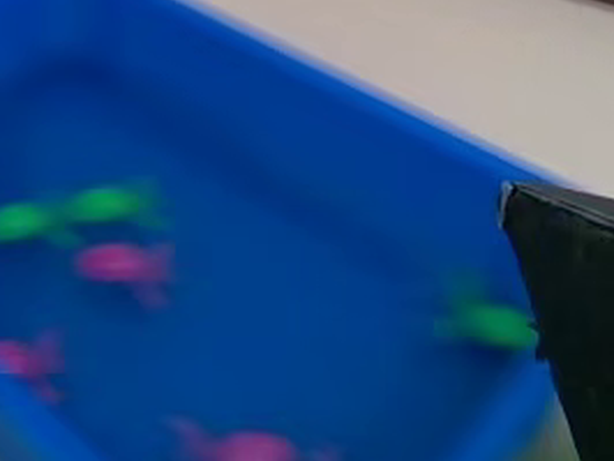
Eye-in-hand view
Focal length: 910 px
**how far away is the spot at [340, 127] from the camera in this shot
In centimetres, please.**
36.2 centimetres

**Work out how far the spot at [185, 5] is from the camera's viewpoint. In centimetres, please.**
38.5 centimetres

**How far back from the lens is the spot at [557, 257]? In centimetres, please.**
9.5 centimetres

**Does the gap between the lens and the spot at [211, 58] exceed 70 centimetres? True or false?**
false

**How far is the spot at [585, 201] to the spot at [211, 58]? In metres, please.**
0.310 metres

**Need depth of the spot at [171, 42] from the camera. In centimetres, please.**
39.8 centimetres

